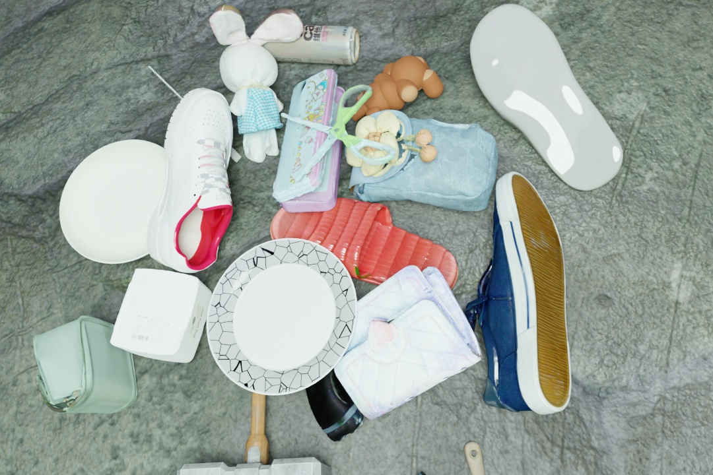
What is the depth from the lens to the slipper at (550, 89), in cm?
80.5
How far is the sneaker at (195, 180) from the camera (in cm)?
76.8
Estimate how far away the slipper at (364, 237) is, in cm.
76.3
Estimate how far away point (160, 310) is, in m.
0.74
